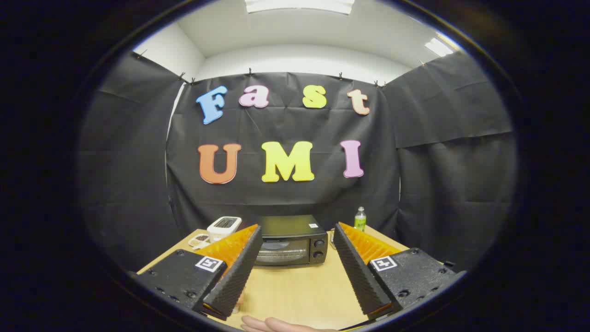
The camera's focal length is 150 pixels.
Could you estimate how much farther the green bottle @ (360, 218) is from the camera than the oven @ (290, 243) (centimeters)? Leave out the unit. 23.1
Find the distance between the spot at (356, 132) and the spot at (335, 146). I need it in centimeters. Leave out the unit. 23.2
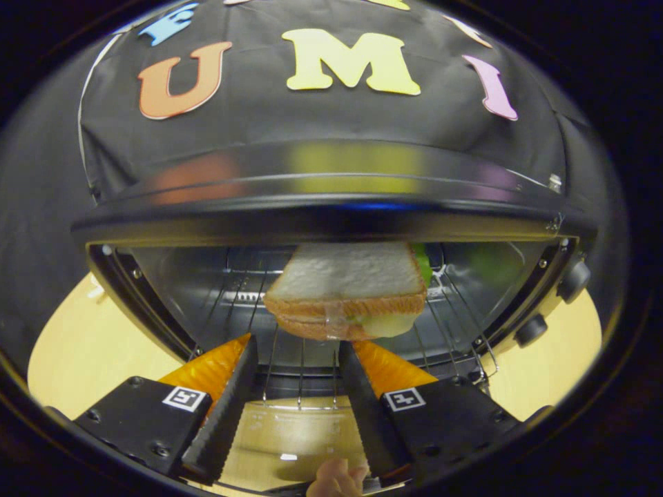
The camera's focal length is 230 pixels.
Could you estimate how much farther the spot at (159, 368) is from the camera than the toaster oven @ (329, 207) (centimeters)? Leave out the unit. 9.5
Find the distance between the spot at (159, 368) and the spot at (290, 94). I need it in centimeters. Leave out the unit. 65.7
